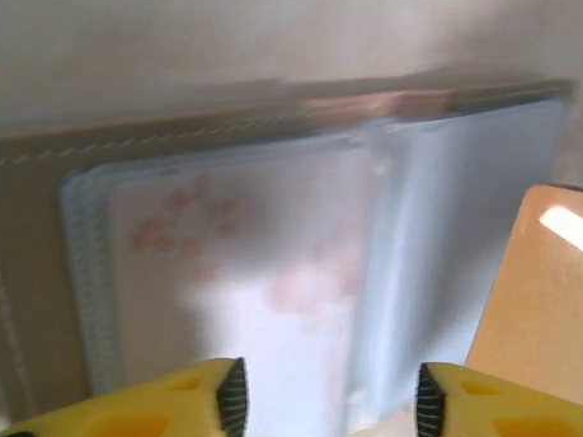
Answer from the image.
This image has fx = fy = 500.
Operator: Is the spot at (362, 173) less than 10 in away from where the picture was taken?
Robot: Yes.
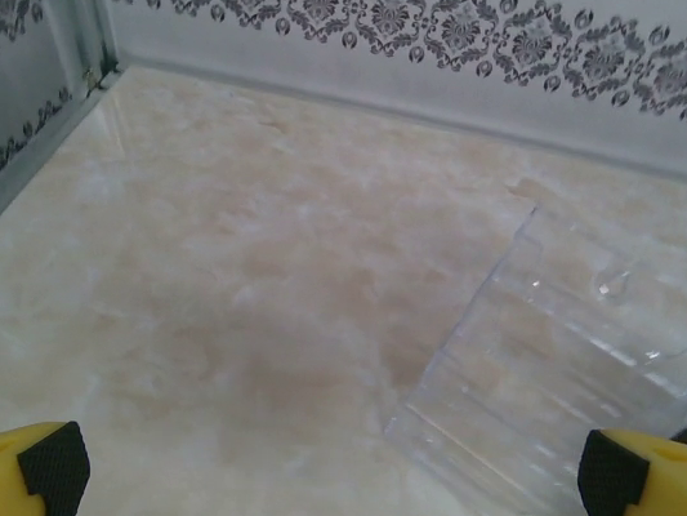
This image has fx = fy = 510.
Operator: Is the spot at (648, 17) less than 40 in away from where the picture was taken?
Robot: Yes.
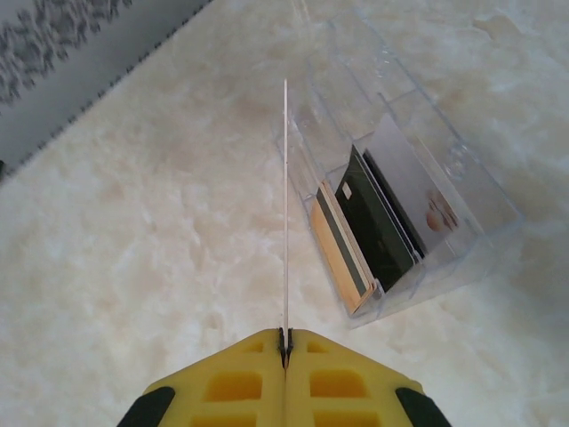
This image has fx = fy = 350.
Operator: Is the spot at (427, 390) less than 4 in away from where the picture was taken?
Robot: No.
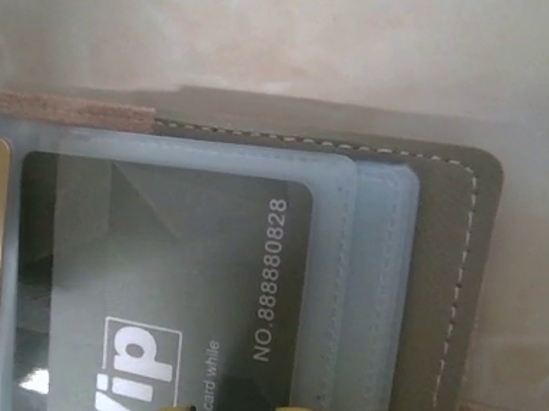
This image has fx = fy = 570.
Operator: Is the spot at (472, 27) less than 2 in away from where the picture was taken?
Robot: No.
